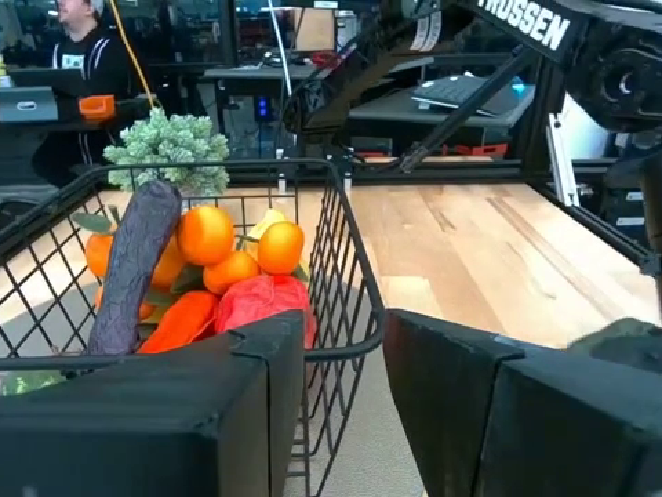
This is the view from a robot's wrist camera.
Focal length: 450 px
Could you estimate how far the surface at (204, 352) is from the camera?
approx. 2.6 in

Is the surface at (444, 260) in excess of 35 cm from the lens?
yes

